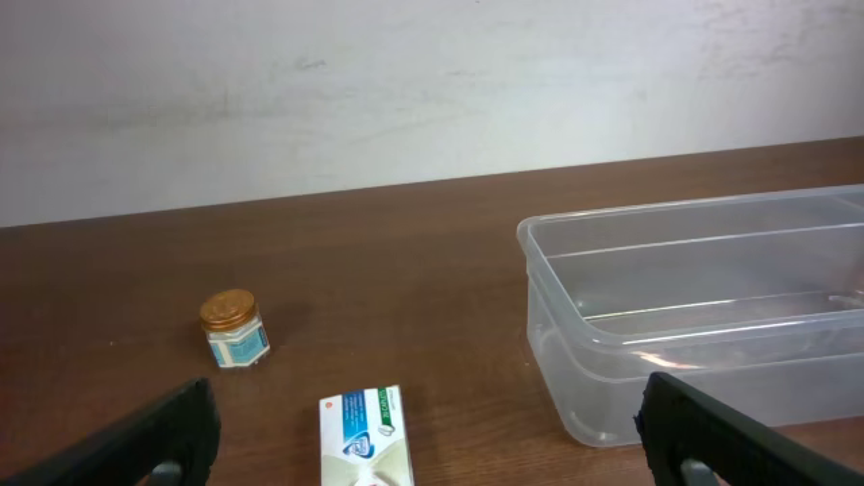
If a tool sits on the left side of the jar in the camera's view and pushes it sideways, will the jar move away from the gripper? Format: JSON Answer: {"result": "no"}
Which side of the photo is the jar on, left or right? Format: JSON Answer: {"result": "left"}
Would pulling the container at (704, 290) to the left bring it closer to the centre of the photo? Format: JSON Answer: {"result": "yes"}
